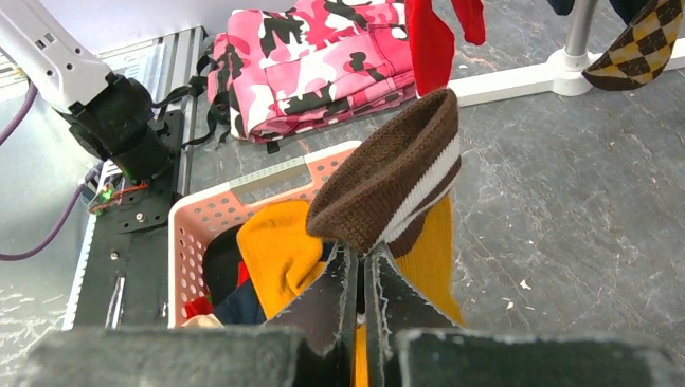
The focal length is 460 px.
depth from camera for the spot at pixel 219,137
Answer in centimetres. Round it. 62 cm.
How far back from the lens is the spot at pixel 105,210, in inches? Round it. 23 in.
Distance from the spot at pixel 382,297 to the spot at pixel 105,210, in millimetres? 590 mm.
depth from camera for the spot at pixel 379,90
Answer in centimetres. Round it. 57 cm.
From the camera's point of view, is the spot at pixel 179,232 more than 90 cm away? No.
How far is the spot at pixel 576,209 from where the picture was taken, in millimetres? 451 mm.
